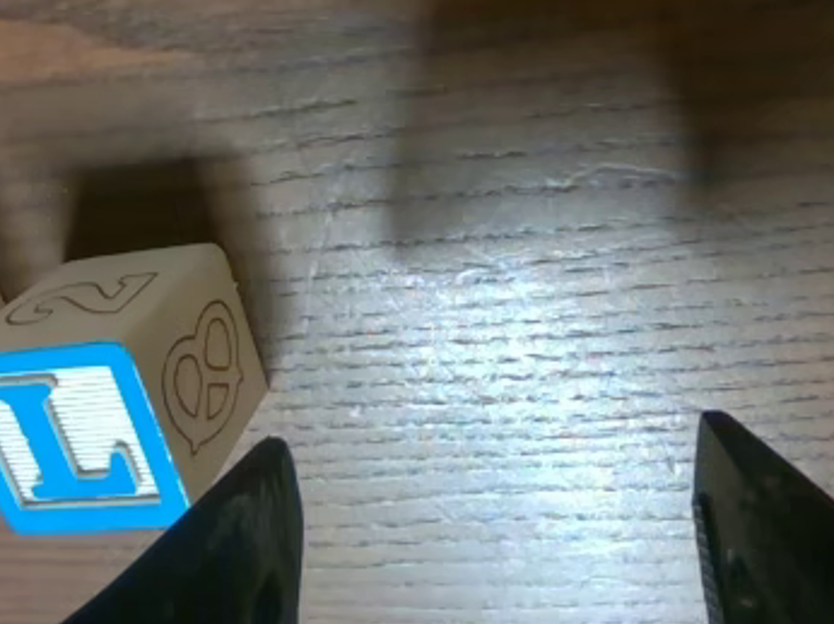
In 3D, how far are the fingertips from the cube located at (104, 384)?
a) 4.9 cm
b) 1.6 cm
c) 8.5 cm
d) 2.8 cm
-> a
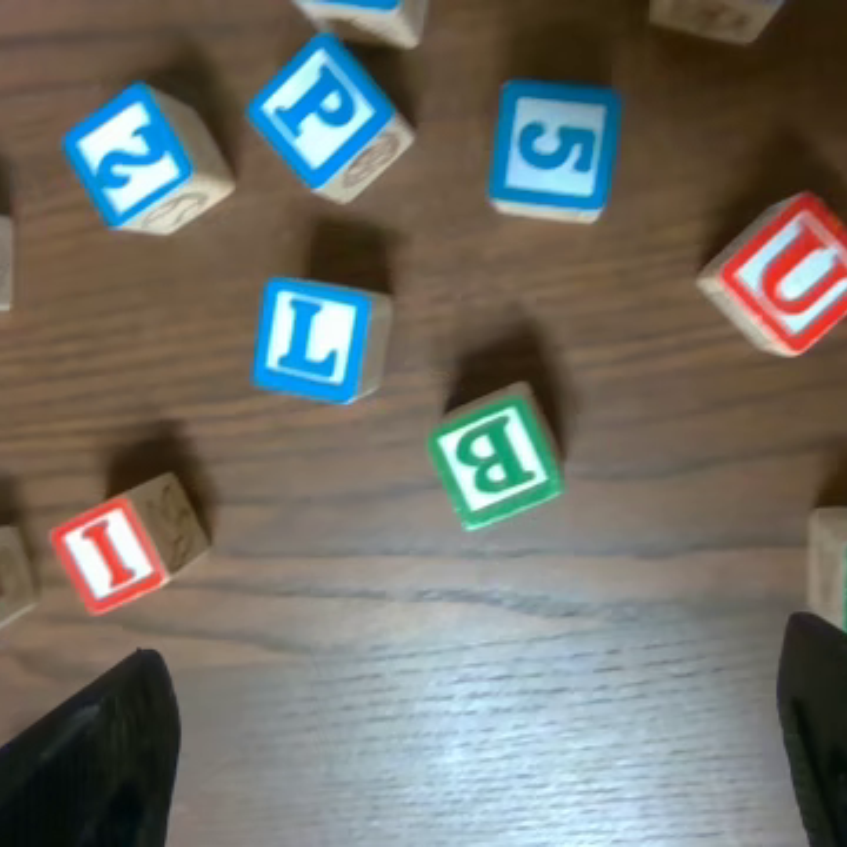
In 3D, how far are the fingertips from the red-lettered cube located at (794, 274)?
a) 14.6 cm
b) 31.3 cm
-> a
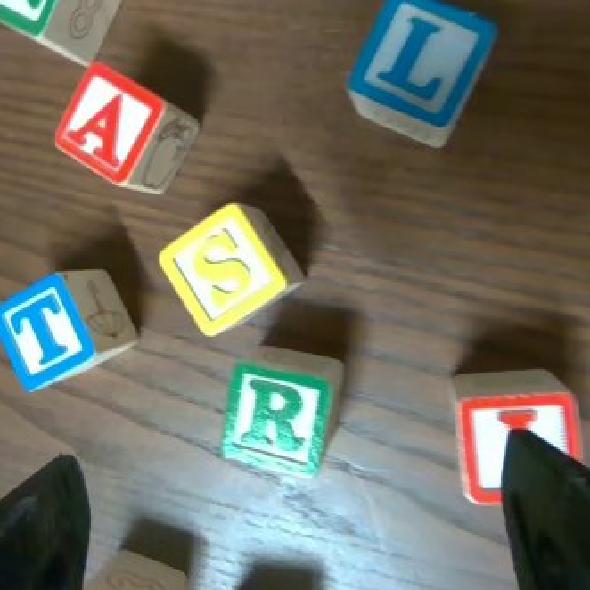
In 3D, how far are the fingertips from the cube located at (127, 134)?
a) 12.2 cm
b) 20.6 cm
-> a
